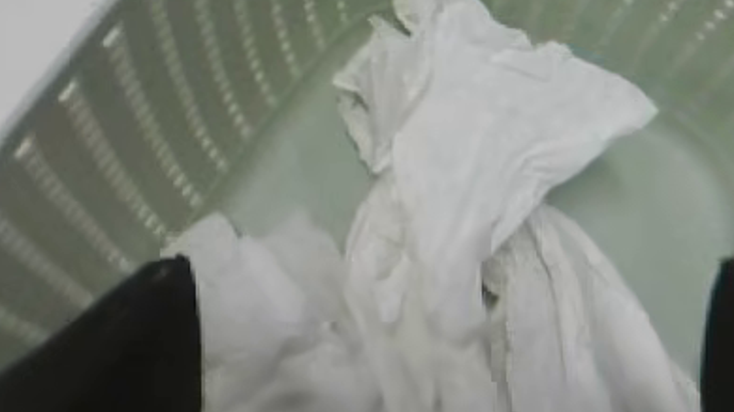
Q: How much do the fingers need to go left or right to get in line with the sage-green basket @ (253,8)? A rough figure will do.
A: 5 cm left
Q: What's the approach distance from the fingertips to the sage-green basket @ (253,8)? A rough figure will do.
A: 11 cm
